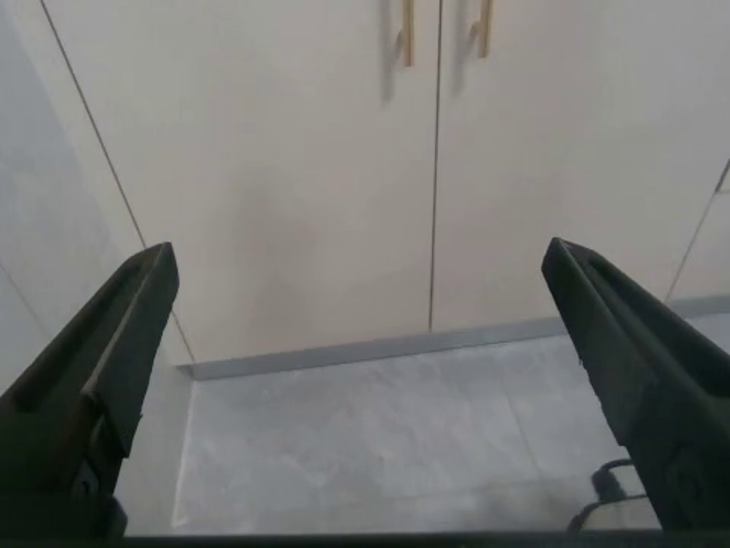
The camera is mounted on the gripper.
Euclidean distance pixel (533, 372) to the double doors near (283, 168) (inches)	23.6
measured distance pixel (596, 238) to pixel (283, 498) (inches)	24.6
depth reading for the double doors near (283, 168) (inches)	24.5
pixel (358, 151)/pixel (422, 293) farther from lens	pixel (422, 293)
depth to pixel (148, 50) (inches)	20.2
